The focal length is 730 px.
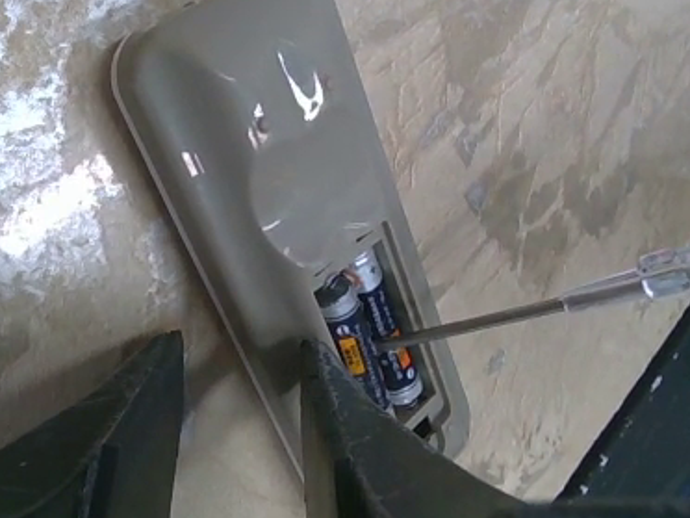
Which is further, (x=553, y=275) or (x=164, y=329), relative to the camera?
(x=553, y=275)

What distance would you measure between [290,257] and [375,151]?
0.03 m

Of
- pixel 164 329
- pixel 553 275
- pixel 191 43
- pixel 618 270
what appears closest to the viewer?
pixel 191 43

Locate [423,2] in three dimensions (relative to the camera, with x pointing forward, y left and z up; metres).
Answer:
(0.184, -0.020, 0.065)

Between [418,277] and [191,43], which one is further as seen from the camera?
[418,277]

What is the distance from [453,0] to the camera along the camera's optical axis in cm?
19.2

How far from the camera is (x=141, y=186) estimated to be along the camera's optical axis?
0.14 metres

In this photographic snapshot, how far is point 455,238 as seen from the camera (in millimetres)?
207

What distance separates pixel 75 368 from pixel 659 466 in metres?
0.25

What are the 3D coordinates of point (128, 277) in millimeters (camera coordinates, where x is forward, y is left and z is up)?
(141, 43, -4)

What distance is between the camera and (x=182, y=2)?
0.457 feet

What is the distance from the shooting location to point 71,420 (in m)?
0.10

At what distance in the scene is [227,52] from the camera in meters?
0.13

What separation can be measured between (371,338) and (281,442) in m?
0.04

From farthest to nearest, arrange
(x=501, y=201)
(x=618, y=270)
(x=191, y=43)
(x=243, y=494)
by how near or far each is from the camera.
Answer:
1. (x=618, y=270)
2. (x=501, y=201)
3. (x=243, y=494)
4. (x=191, y=43)

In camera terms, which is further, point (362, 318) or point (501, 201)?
point (501, 201)

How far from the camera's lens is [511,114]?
0.706ft

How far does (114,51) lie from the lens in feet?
0.43

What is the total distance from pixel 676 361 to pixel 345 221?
0.699ft

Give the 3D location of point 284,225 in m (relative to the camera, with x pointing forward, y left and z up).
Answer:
(0.139, 0.012, 0.006)

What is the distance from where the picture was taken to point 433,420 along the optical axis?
18.0 centimetres

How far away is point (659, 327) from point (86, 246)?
0.799 ft

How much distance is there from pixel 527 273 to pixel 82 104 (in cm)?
15.1
